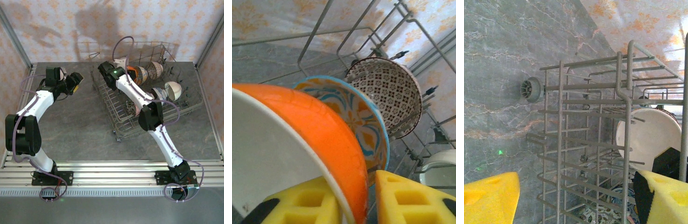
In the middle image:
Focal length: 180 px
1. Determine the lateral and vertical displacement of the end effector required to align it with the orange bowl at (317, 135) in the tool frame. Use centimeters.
Translate 1.6 centimetres left and 3.6 centimetres up.
